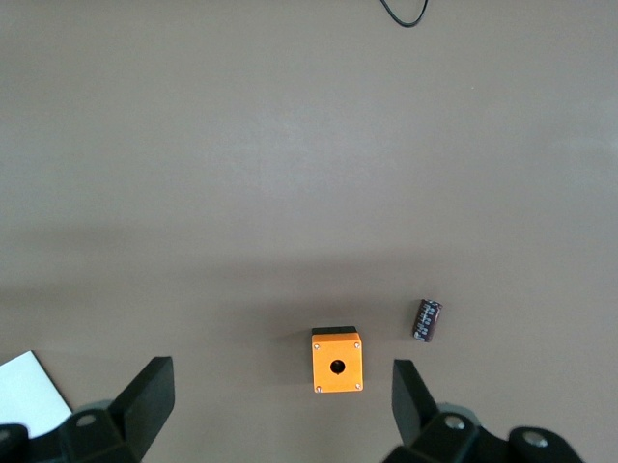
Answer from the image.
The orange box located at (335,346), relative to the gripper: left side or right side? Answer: Right
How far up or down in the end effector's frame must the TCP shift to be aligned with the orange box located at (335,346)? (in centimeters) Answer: Down 15.1 centimeters
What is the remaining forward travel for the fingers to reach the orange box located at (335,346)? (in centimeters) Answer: 36.8 centimeters
